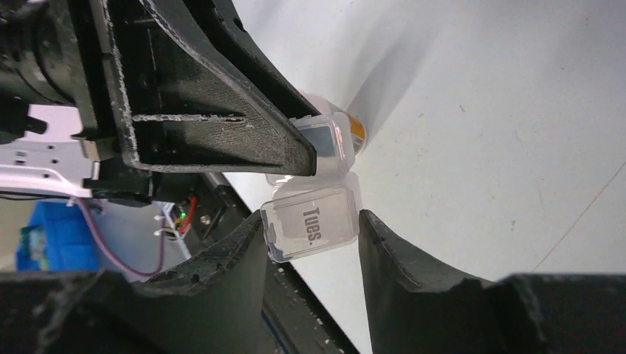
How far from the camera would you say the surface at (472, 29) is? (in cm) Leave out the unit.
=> 29.4
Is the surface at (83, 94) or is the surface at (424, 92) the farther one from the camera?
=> surface at (424, 92)
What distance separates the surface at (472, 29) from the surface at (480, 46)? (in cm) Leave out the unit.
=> 2.1
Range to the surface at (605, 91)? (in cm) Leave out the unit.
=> 22.9
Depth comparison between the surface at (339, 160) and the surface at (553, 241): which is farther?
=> surface at (553, 241)
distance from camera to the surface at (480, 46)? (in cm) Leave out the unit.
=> 28.6
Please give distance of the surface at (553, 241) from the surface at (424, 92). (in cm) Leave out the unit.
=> 16.8
